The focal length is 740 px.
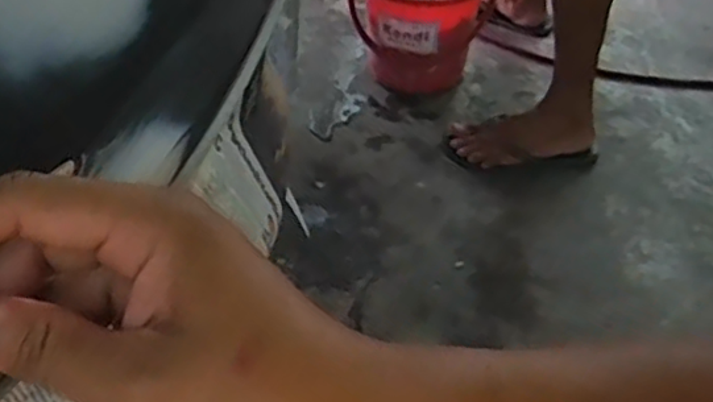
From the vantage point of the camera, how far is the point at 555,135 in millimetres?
1327

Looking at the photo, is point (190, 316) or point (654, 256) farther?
point (654, 256)

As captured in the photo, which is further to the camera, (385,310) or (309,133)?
(309,133)

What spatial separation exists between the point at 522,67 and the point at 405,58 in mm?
274

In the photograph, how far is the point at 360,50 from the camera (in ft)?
5.154

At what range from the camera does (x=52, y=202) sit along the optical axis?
20.9 cm

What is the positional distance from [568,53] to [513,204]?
0.357 metres

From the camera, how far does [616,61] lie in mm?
1580

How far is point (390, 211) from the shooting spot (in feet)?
4.129

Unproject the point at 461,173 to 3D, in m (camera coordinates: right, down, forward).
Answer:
(0.183, -0.048, 1.311)

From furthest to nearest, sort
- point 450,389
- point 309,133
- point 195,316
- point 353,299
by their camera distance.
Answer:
point 309,133 > point 353,299 > point 450,389 > point 195,316

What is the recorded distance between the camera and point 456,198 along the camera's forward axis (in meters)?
1.287

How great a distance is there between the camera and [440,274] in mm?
1159

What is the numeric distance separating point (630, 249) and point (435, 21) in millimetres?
514

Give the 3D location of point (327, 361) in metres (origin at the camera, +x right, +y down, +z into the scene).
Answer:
(-0.009, 0.051, 0.235)

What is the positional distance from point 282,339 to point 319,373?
0.052 ft

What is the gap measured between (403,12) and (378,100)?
19.3 centimetres

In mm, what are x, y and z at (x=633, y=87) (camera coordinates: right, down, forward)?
(551, -226, 1514)

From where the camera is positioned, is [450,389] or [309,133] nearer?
[450,389]

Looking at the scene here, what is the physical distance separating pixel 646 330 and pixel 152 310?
1.015 m

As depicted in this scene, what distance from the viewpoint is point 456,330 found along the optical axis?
1.112m

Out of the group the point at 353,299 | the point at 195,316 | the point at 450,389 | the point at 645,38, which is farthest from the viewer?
the point at 645,38

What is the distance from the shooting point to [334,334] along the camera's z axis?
0.799ft
